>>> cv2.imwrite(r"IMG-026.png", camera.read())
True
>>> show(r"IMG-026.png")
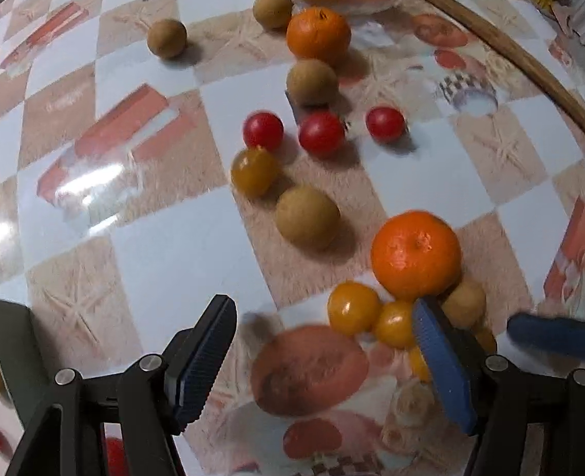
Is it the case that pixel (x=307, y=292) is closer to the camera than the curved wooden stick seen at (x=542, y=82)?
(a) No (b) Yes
b
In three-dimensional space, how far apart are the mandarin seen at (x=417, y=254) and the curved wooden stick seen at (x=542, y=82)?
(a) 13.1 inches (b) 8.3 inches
b
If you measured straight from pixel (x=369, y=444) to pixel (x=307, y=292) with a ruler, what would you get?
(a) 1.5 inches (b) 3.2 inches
b
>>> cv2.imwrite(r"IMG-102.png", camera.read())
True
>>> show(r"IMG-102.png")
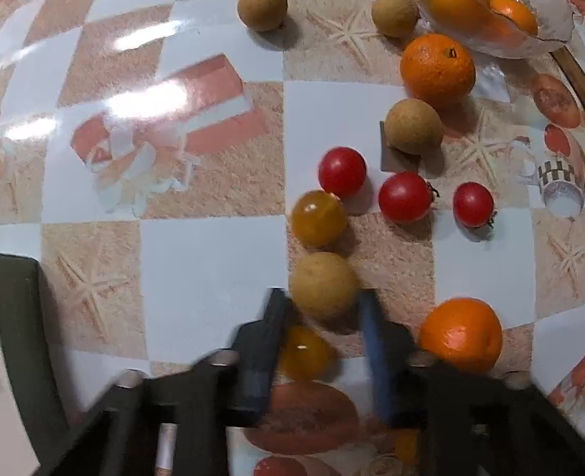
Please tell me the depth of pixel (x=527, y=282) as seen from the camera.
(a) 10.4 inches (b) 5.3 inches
b
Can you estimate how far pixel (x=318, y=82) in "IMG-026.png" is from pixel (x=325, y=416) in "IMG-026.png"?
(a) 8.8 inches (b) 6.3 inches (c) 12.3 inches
b
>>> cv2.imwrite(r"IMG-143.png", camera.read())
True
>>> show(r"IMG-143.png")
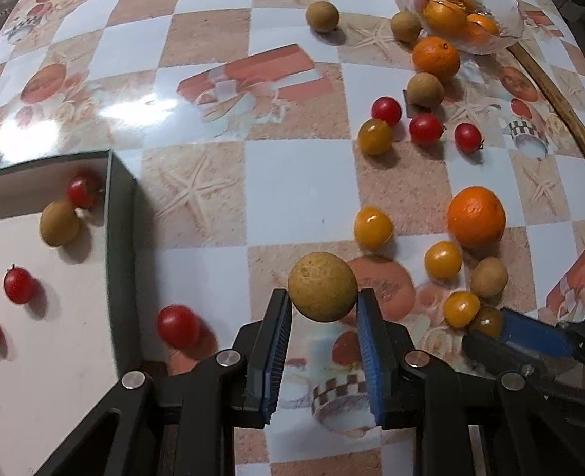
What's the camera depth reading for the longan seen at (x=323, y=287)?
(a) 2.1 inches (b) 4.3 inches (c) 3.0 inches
b
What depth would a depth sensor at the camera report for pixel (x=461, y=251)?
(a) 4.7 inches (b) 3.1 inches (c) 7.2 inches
c
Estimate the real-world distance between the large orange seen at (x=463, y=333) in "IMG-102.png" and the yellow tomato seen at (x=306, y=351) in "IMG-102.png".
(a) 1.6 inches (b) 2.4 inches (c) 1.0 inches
b
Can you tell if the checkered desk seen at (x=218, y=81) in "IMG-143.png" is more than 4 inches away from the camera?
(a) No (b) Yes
b
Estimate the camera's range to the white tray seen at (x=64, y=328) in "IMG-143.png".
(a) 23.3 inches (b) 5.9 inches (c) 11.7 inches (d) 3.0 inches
b
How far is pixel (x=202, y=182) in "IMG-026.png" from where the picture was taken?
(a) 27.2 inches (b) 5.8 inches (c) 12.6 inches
b
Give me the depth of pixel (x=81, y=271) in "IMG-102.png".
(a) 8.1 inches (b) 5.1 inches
b
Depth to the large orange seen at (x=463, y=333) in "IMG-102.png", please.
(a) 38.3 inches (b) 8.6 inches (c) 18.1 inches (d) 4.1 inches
d
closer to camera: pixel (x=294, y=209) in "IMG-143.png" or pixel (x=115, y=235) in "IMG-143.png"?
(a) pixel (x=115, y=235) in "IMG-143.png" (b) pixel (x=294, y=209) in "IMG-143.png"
a
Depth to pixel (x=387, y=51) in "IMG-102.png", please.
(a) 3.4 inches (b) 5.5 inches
b
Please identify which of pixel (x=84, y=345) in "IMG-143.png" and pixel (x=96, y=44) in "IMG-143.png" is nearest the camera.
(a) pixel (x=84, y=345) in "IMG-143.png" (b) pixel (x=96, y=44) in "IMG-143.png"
a
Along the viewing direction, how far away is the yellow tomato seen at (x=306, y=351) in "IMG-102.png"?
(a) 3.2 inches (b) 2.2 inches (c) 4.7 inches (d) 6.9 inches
c
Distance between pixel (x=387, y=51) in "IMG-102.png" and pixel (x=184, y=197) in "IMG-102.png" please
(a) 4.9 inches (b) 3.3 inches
a
